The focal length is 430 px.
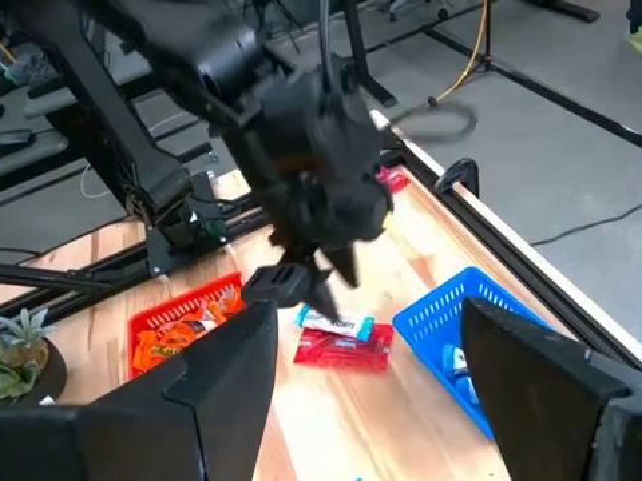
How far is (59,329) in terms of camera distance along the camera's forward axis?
0.652 m

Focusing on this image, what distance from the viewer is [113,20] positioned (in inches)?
13.19

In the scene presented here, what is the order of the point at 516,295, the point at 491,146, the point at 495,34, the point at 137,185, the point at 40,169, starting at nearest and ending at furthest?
the point at 516,295 < the point at 137,185 < the point at 40,169 < the point at 491,146 < the point at 495,34

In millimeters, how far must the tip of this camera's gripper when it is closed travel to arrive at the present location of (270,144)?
232

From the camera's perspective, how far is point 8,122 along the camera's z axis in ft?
3.555

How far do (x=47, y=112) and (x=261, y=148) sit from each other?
2.657 feet

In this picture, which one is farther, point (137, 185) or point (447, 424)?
point (137, 185)

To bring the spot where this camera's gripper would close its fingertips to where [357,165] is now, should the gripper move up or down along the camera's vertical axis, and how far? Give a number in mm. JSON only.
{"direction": "up", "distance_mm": 73}

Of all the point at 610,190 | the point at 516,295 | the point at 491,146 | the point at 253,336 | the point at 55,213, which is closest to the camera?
the point at 253,336

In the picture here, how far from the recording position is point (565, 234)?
1.579m

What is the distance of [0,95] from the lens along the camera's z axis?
1261 mm

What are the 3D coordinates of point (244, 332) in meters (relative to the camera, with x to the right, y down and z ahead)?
(-0.015, 0.018, 0.084)

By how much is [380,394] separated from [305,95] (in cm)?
32.0

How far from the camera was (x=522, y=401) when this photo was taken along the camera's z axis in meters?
0.077

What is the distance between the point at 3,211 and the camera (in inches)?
107.10

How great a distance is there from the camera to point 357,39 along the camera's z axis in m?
2.584

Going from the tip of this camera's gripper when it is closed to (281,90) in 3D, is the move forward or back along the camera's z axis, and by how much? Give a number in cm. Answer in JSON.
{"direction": "forward", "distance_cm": 19.5}

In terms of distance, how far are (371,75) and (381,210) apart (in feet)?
8.712

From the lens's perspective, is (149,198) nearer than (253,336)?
No

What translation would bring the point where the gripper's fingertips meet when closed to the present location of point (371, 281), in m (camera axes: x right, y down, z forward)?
(0.052, 0.034, 0.456)

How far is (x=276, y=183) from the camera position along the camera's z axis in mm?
357

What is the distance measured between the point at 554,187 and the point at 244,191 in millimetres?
1473

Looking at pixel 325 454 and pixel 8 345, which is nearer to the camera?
pixel 325 454

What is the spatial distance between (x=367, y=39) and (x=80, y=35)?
3041 millimetres

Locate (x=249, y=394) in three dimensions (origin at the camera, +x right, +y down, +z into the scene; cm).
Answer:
(-1.3, 2.8, 8.0)

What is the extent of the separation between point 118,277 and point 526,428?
0.681m

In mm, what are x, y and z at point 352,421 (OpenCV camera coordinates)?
(33, 187, 446)
